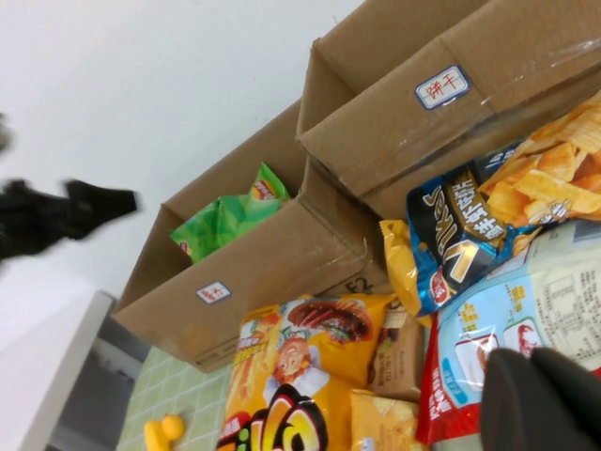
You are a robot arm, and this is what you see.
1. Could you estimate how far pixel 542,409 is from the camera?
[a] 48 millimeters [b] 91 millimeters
[b] 91 millimeters
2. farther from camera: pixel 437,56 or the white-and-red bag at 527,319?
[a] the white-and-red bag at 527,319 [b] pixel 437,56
[b] pixel 437,56
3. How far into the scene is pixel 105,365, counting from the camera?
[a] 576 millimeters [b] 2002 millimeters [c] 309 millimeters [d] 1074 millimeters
[d] 1074 millimeters
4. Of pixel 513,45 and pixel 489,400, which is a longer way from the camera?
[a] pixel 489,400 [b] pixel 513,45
[b] pixel 513,45
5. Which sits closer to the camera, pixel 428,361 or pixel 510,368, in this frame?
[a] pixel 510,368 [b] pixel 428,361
[a] pixel 510,368
